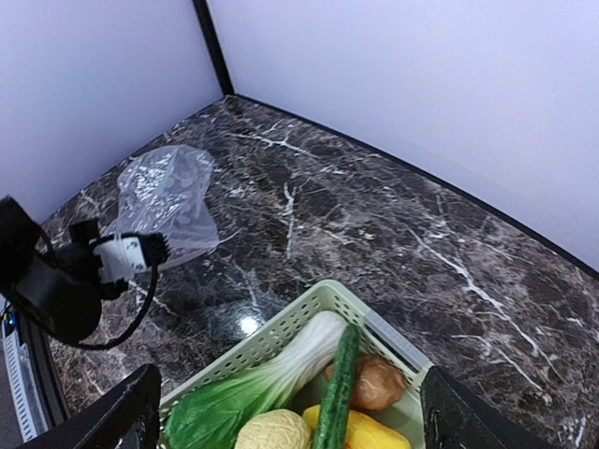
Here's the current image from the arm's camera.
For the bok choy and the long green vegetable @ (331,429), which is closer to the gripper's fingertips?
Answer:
The long green vegetable
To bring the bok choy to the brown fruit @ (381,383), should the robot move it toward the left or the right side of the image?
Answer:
Right
